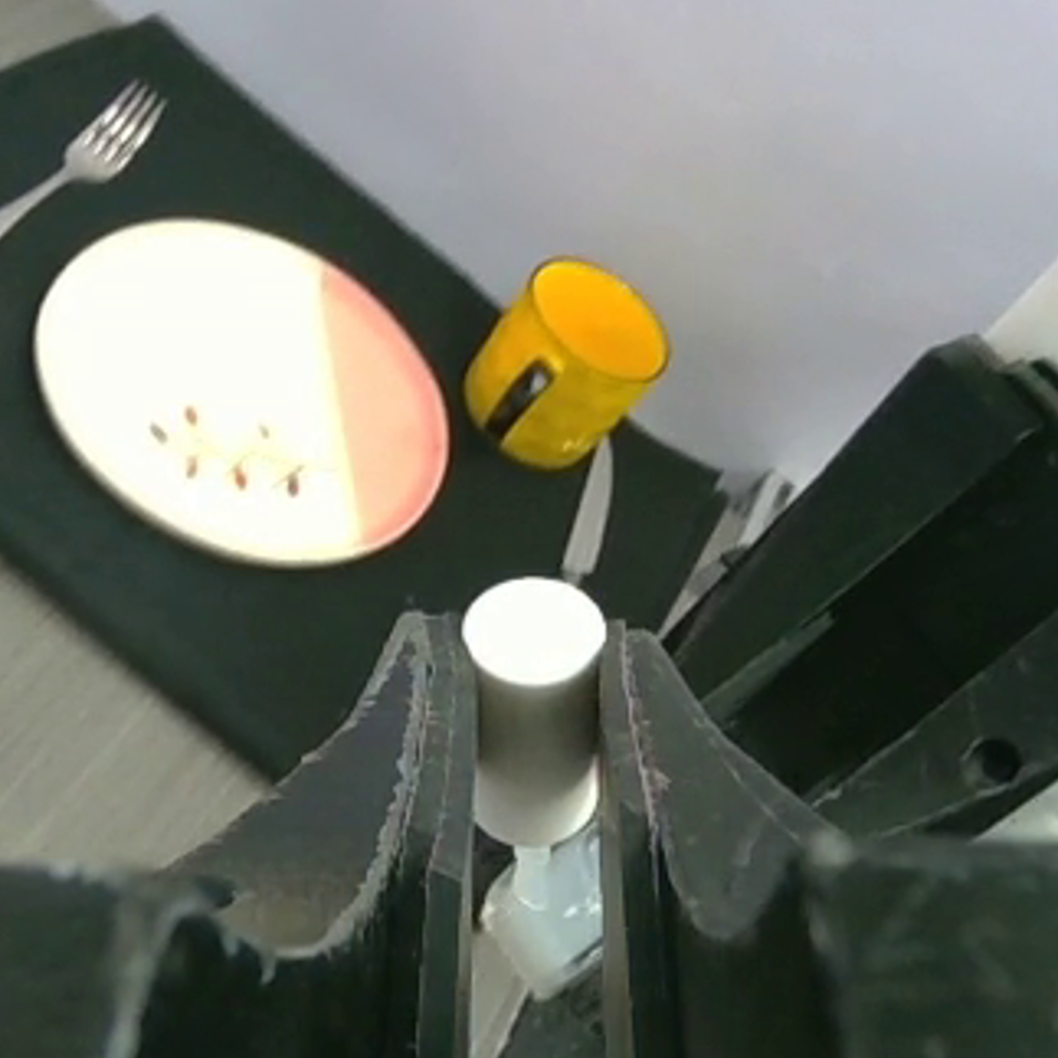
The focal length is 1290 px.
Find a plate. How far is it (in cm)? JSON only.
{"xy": [224, 378], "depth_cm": 63.4}
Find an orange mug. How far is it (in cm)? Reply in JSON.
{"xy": [574, 352], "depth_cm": 65.7}
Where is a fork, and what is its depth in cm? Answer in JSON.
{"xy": [109, 142], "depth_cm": 69.1}
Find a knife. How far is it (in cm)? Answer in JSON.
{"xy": [587, 532], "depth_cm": 71.4}
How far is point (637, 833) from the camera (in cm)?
8.5
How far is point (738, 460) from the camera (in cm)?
83.5
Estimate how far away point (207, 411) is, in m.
0.62
